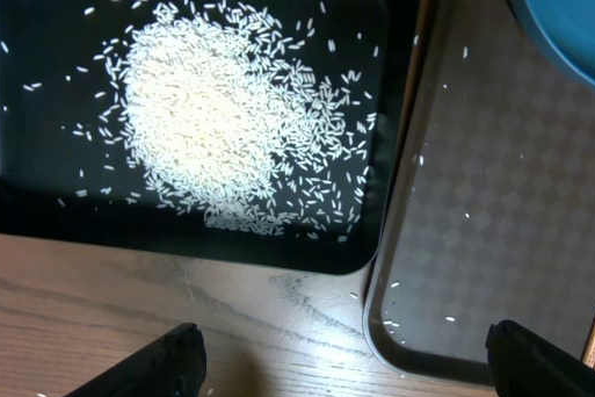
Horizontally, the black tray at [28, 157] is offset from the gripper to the left.
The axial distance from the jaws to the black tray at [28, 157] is 0.169 meters.
